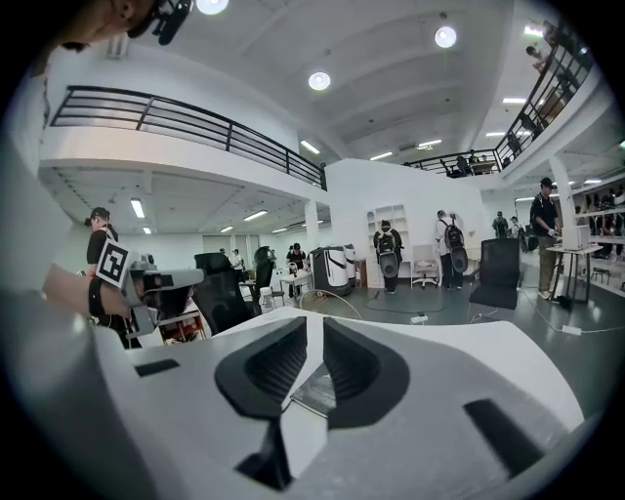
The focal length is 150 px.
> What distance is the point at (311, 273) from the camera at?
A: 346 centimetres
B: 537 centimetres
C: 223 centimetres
A
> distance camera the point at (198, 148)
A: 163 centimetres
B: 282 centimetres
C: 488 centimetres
A
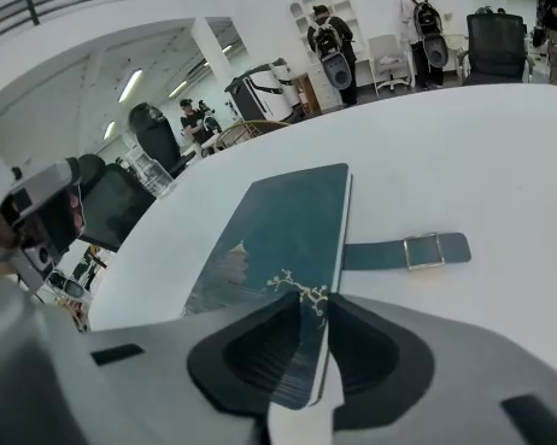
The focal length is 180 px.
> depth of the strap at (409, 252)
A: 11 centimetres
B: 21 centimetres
A
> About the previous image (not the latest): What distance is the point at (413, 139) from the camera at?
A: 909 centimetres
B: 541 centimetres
B
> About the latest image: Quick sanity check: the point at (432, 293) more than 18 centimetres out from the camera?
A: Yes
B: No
B
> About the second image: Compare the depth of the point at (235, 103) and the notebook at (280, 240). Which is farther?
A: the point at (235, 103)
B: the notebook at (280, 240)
A
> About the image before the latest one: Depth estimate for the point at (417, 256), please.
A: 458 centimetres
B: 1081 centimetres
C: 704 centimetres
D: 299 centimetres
D
